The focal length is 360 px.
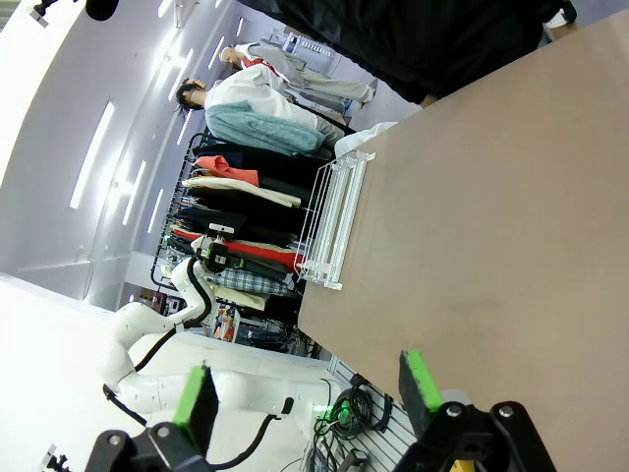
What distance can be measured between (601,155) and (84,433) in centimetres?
160.2

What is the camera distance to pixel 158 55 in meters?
3.50

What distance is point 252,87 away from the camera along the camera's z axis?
1.69 metres

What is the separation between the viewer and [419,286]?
60.0 centimetres

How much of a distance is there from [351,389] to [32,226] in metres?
2.84

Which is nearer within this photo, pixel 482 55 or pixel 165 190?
pixel 482 55

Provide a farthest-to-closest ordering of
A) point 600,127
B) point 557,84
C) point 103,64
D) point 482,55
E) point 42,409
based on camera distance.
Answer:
point 103,64, point 42,409, point 482,55, point 557,84, point 600,127

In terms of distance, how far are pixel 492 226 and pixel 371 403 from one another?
1.906ft

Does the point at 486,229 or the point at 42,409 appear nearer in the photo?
the point at 486,229

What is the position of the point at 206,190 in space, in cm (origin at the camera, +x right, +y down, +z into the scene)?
(-49.0, -23.8, 155.0)

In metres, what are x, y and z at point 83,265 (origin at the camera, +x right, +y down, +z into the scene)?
(-2.451, 0.232, 3.203)

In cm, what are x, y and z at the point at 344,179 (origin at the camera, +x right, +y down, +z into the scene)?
(8.9, -19.2, 106.5)

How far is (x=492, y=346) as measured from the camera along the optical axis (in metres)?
0.41

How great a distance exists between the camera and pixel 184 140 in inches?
195.37

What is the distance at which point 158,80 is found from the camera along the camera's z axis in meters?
3.68

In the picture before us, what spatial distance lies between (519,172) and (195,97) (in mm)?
2151

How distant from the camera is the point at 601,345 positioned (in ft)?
0.86

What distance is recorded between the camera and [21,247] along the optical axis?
216.8cm

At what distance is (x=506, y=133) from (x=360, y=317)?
1.575 ft

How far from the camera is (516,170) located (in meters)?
0.44

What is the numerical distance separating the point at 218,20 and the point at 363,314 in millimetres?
5583

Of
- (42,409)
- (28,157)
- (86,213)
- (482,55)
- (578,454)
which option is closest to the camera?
(578,454)

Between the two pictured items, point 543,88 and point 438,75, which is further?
point 438,75
